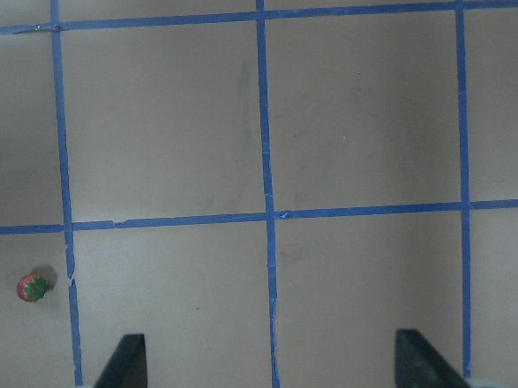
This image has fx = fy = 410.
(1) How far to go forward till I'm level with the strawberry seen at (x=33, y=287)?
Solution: 29.9 centimeters
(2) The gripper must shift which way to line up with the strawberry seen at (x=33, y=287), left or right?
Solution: left
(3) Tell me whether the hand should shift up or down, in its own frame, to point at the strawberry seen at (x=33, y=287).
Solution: down
